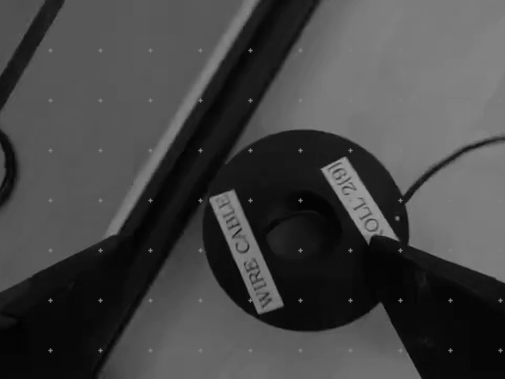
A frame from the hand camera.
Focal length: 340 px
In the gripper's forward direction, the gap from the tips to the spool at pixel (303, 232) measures 1.5 cm.
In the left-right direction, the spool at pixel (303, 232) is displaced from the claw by 2.0 cm to the right.
